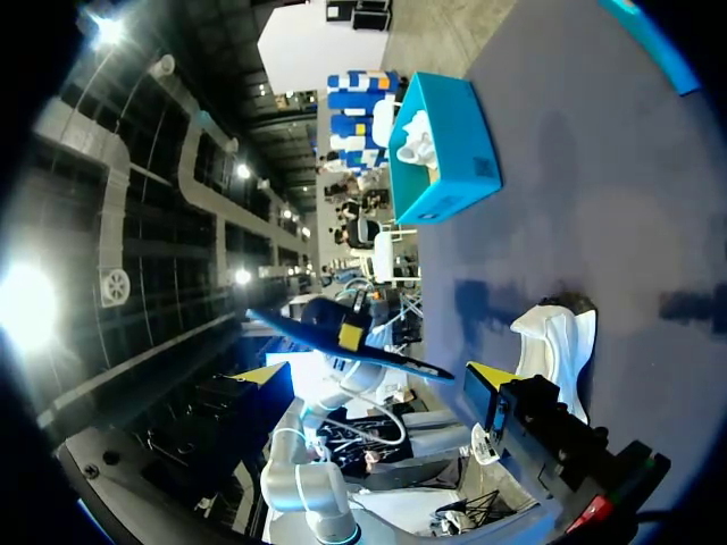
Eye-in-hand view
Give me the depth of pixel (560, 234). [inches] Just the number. 11.1
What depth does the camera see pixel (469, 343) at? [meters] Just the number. 0.612
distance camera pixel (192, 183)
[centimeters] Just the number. 364.7
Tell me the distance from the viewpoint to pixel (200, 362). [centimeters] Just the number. 381.6
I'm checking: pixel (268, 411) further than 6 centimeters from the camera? yes
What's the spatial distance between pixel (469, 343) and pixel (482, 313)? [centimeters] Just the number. 11.7
